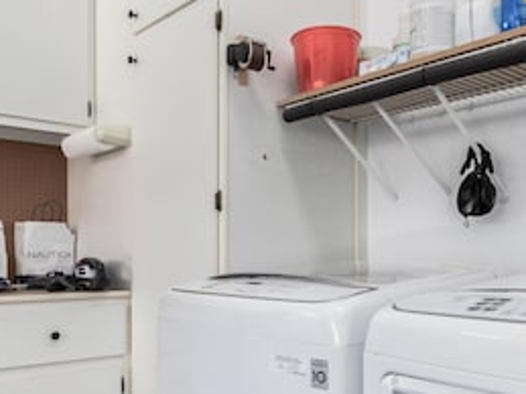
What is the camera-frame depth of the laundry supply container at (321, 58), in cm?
177.8
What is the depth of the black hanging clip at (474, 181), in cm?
164.3
